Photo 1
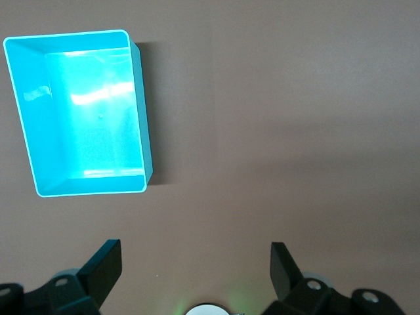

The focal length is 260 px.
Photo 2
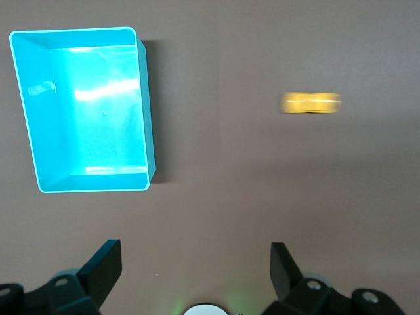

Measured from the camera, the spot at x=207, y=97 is 59 cm away.
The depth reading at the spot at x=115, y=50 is 57 cm.
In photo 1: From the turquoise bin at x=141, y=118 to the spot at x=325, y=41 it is 44 cm.
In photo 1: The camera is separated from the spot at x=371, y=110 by 60 cm.
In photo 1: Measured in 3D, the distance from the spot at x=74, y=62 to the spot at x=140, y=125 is 23 cm.
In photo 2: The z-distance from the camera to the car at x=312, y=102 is 59 cm.
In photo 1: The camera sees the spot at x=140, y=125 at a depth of 53 cm.
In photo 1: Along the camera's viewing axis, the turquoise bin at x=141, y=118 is 55 cm out.
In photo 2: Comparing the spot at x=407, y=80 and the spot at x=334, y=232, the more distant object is the spot at x=334, y=232.
